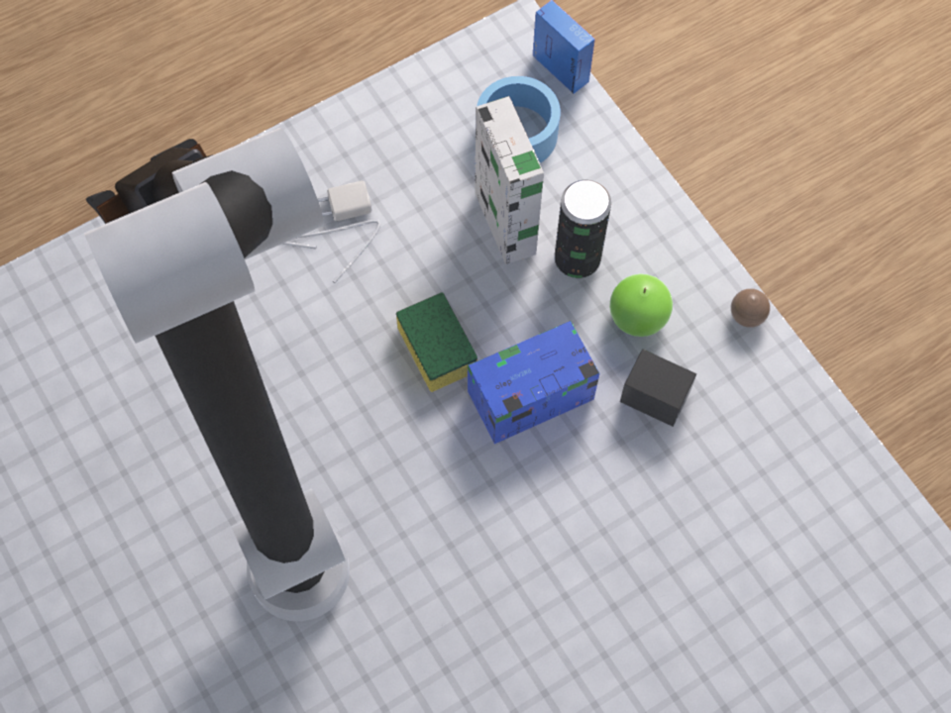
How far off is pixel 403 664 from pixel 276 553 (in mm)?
209

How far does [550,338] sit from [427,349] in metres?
0.134

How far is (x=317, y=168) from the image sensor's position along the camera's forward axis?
1.673m

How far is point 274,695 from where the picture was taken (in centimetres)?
143.2

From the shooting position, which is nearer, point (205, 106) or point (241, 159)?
point (241, 159)

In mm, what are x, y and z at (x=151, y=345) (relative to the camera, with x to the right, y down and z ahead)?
(-355, -12, 1583)

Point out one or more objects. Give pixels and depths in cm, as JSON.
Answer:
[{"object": "box", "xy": [507, 179], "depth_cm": 146.4}, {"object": "can", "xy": [581, 228], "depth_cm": 150.7}]

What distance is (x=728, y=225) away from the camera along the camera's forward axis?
2.352m

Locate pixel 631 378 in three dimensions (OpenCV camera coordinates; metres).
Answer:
(0.164, 0.023, 1.514)

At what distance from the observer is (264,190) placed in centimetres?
101.3

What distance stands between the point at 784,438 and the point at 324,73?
4.044 feet

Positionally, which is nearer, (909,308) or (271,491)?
(271,491)

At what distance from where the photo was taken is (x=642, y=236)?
164.0 centimetres

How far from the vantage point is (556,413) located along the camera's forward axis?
60.67 inches

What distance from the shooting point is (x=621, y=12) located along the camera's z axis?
2.519m

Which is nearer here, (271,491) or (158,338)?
(158,338)

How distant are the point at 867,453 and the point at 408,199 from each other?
58.1cm

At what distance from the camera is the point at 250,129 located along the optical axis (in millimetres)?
2420
